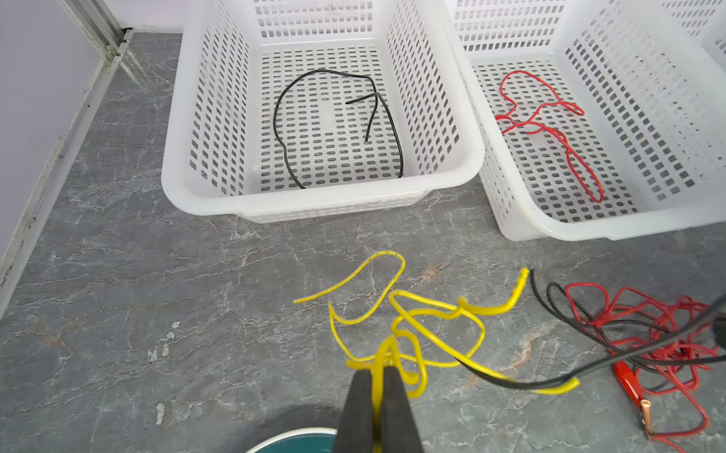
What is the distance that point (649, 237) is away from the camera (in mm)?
339

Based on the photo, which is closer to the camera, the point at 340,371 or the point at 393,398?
the point at 393,398

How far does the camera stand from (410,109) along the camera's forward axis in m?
0.362

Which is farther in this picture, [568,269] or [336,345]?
[568,269]

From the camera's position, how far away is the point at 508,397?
27.3cm

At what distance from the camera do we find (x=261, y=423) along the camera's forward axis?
263 mm

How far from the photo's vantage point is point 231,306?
0.985 feet

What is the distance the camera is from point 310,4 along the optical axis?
0.409m

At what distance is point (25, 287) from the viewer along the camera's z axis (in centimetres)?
30.5

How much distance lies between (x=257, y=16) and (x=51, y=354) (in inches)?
16.77

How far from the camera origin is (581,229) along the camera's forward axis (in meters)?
0.223

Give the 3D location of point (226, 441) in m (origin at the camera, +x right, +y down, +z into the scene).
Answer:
(-0.114, 0.169, 0.257)

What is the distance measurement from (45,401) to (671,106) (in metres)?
0.679

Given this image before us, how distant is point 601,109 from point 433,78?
0.261m

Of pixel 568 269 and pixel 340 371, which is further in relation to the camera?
pixel 568 269

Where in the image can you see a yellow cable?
(427,321)

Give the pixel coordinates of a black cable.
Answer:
(629, 354)

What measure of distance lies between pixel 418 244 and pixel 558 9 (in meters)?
0.383

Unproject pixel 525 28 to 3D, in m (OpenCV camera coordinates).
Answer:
(0.237, -0.270, 0.420)
